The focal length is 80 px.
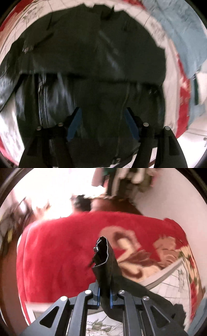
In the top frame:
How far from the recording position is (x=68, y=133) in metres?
0.066

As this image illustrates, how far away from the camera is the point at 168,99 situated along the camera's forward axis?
0.226 metres

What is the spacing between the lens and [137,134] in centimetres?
6.5

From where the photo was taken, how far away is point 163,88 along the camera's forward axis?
217 millimetres

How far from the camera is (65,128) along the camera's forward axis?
0.070m

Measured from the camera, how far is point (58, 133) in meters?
0.060

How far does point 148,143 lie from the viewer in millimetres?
48

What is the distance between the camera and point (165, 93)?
0.719ft

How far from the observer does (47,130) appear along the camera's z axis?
0.200ft
